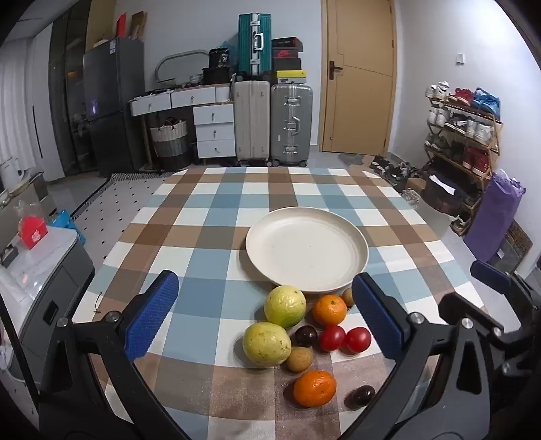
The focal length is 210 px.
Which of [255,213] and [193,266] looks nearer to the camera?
[193,266]

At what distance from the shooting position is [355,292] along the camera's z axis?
0.331 ft

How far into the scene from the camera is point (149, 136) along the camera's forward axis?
2308 mm

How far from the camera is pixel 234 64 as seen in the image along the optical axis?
178.0cm

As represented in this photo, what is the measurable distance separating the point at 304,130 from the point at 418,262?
180.4cm

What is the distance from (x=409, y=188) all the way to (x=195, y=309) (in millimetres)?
1841

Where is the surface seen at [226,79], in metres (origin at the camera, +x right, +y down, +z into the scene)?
(-0.397, -1.354, 1.788)

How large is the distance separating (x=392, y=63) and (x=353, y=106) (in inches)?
41.17

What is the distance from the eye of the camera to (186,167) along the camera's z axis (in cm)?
226.0

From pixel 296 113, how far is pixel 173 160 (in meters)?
1.43

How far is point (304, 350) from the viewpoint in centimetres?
21.8

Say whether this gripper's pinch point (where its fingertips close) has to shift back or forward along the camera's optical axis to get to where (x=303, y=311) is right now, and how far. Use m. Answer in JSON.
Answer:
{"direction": "forward", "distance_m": 0.128}

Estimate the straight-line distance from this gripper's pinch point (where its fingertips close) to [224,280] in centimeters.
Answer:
24.5

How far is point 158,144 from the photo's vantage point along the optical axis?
206.4 centimetres

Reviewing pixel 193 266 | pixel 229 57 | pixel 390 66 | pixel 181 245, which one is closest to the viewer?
pixel 193 266

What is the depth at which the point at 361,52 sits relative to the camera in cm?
198.9

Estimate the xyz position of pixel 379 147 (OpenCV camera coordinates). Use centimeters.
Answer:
(178.1, -100.1, 277.3)

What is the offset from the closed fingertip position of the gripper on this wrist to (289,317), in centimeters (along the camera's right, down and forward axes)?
(3.3, 10.5, 11.9)

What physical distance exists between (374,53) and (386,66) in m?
0.25

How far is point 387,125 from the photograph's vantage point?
257.9 centimetres

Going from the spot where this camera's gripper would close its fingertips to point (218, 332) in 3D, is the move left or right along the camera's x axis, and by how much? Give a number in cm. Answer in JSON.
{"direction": "left", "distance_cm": 6.8}

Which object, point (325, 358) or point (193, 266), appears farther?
point (193, 266)

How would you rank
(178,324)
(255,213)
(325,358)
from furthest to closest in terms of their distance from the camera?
1. (255,213)
2. (178,324)
3. (325,358)

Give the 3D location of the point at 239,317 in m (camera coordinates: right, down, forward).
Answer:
(-0.039, 0.161, 0.289)

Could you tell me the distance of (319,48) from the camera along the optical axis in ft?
6.58

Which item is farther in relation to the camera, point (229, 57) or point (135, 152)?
point (135, 152)

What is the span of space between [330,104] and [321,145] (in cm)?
59.6
